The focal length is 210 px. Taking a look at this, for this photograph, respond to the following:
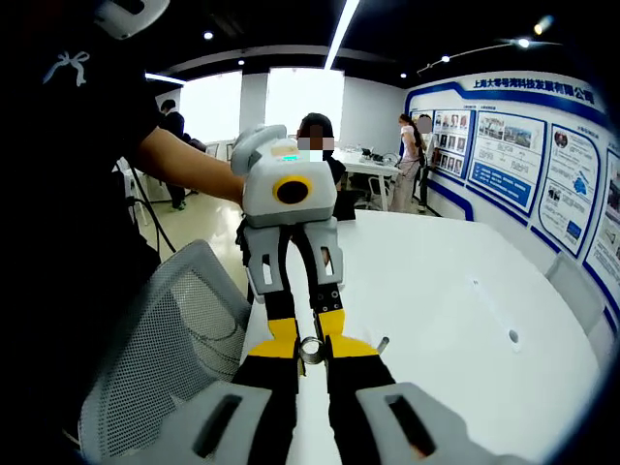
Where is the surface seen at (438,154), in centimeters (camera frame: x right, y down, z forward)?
(216.5, -148.7, 285.3)

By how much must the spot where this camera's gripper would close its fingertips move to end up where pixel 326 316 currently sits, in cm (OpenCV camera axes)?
(0.6, -0.3, 2.4)

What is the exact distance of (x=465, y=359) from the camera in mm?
255

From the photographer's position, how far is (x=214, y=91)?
3526mm

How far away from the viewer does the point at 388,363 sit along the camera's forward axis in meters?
0.275

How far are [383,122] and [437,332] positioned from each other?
16.106 feet

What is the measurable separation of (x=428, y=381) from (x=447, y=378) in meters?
0.039

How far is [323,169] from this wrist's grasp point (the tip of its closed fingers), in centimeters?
11.3

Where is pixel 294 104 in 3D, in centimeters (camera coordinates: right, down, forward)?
(-44.4, -306.4, 386.8)

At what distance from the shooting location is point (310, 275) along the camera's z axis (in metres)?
0.175

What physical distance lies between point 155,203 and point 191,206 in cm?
102.2

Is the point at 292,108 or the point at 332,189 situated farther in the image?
the point at 292,108

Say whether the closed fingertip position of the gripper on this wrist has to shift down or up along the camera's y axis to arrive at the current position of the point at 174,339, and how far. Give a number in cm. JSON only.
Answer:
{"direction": "down", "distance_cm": 7.8}

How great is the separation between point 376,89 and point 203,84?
417.2 cm

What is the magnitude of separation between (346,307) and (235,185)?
299mm

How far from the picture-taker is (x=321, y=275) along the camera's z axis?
16.3 centimetres

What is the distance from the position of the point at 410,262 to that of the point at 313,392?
1.437 ft

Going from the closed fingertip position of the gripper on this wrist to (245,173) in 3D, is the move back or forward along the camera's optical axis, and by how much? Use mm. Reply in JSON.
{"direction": "forward", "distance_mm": 31}

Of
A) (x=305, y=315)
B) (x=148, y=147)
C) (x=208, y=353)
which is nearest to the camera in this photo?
(x=148, y=147)

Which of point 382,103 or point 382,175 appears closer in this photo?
point 382,175

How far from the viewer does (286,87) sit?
12.007 ft

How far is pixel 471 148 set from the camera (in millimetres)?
2021

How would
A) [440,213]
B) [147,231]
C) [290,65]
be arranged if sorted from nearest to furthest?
[147,231]
[440,213]
[290,65]

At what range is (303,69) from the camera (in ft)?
11.261

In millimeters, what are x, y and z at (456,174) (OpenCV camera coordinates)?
(2173, -991, 2442)

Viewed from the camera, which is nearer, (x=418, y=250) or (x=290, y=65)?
(x=418, y=250)

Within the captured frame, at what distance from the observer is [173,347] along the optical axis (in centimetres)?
20.7
